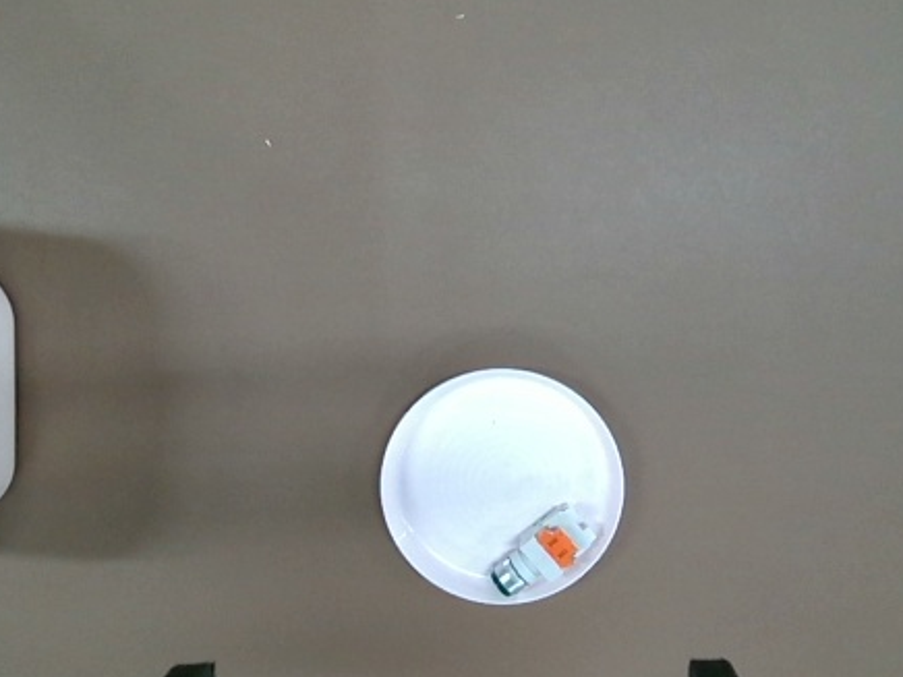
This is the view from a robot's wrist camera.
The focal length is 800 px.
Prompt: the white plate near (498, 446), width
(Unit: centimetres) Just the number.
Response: 18.4

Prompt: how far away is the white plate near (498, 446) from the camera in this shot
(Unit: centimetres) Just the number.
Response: 61.7

